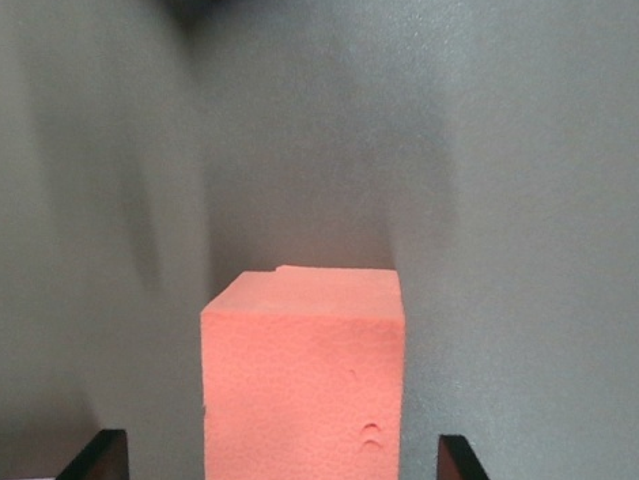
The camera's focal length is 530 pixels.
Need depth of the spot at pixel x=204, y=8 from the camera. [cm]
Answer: approx. 19.9 cm
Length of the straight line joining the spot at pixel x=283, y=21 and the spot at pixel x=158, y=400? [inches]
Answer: approx. 6.4 in
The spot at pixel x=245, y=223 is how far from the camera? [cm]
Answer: approx. 21.1 cm
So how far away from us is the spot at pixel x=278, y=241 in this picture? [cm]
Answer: approx. 21.0 cm
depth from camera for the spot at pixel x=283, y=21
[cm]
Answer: approx. 19.7 cm
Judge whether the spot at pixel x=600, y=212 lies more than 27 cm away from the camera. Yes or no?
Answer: no
